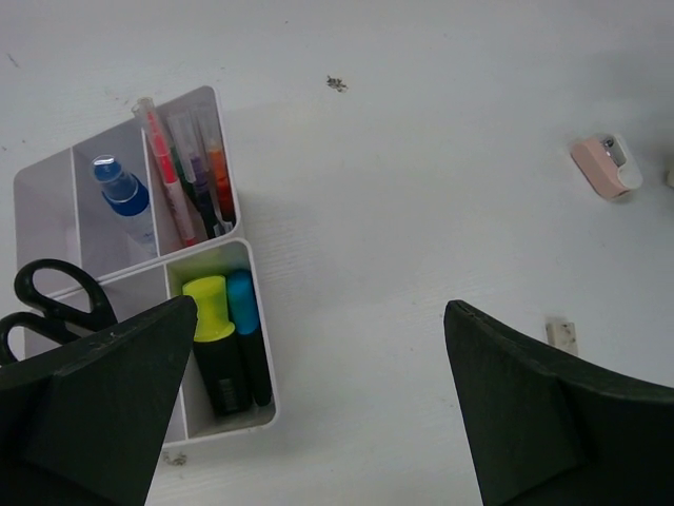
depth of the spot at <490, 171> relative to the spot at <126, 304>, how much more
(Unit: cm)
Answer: 14.7 centimetres
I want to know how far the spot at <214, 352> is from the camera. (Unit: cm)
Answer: 24.6 centimetres
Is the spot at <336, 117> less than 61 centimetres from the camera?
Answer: Yep
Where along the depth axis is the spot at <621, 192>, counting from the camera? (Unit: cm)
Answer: 38.9 centimetres
